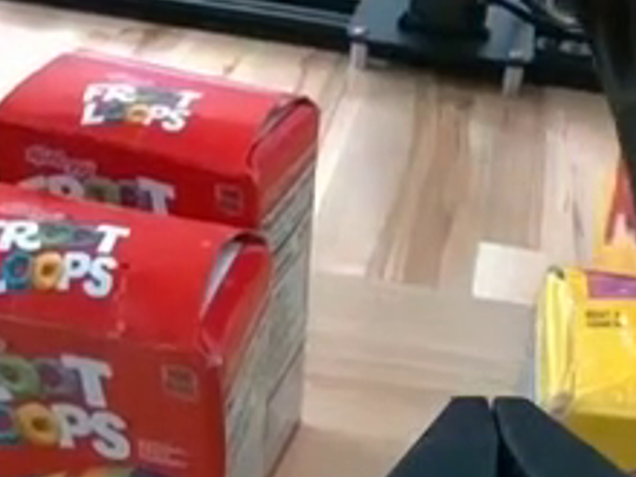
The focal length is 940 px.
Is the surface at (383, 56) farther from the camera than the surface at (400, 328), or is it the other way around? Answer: the surface at (383, 56)
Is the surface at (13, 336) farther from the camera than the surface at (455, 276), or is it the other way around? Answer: the surface at (455, 276)
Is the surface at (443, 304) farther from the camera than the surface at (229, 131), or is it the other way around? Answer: the surface at (443, 304)
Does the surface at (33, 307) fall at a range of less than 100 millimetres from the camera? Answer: no
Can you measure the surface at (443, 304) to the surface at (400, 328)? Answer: 25 millimetres
